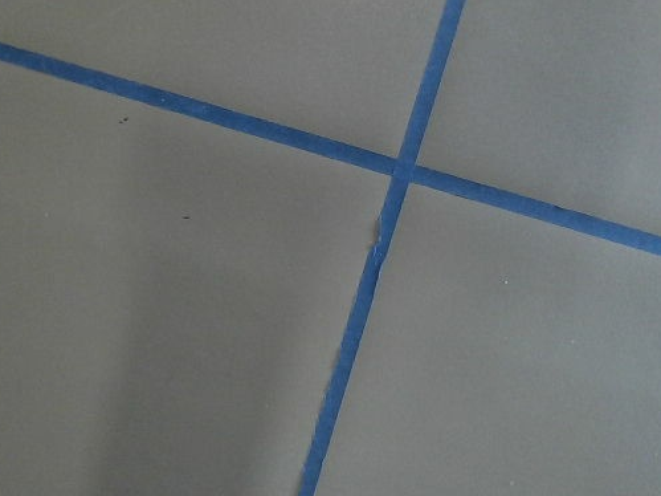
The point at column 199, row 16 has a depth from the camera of 35cm.
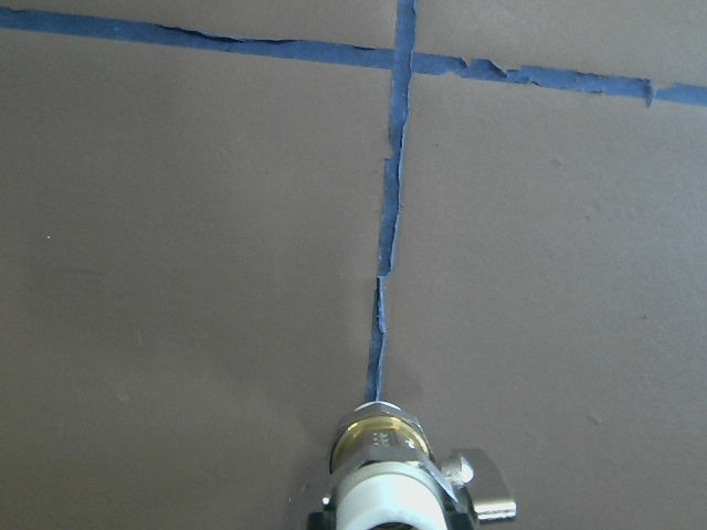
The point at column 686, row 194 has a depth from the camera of 26cm.
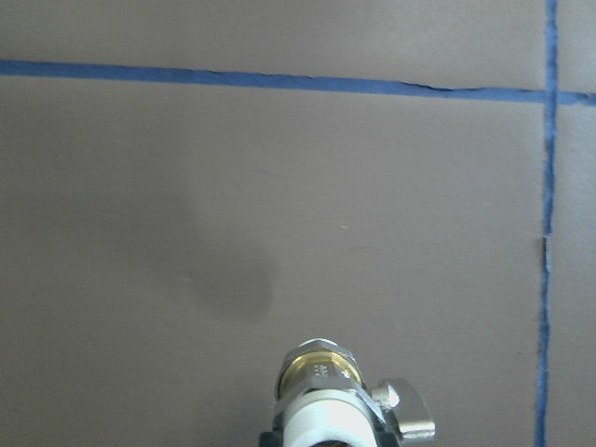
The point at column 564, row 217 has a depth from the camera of 33cm.
